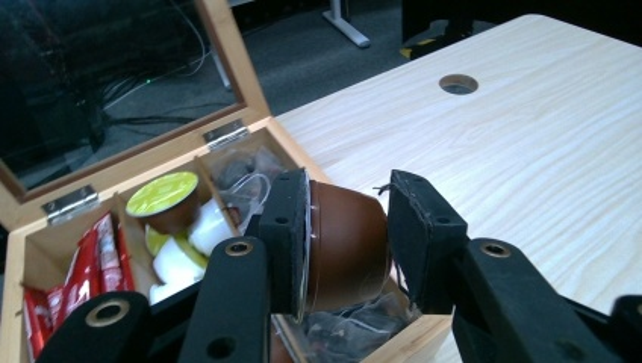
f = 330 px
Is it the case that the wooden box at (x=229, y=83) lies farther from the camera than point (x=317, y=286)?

yes

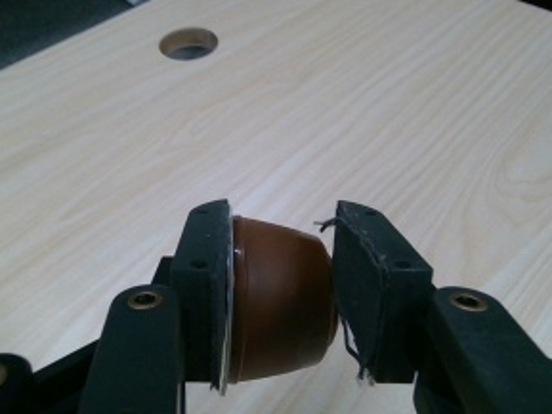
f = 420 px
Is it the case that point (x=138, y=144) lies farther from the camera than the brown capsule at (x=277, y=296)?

yes

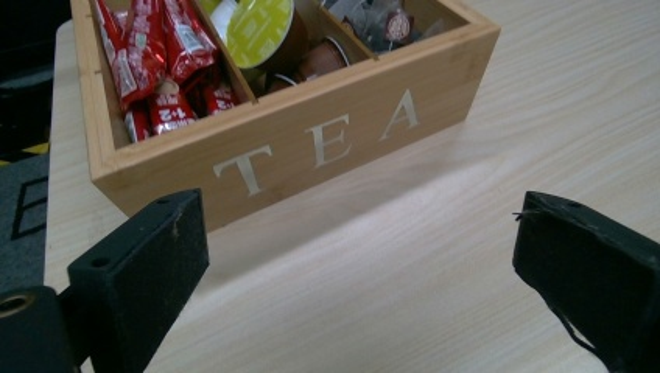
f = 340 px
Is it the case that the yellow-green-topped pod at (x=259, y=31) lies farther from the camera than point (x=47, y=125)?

no

